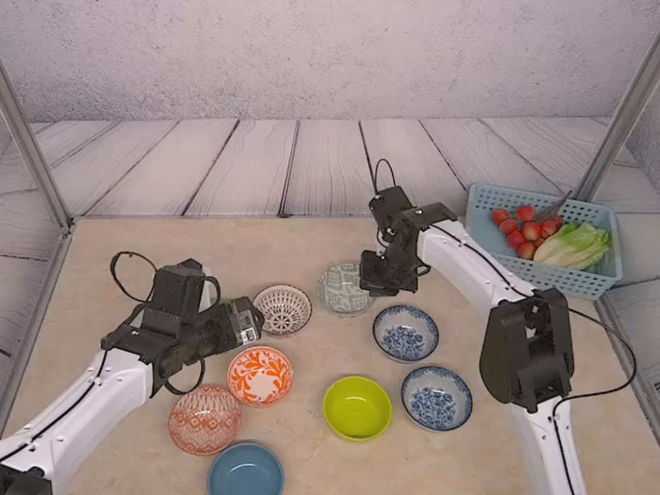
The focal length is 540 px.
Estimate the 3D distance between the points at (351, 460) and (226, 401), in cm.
22.8
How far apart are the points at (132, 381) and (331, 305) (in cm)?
53.8
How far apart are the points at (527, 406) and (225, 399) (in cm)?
47.7
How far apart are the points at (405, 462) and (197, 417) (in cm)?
35.3
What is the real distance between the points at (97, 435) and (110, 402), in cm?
3.3
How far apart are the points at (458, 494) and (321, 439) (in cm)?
22.9
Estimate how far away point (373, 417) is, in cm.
91.4
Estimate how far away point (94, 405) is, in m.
0.520
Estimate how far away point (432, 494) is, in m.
0.844
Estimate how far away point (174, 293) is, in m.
0.662
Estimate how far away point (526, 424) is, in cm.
63.3
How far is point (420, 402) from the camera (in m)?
0.933
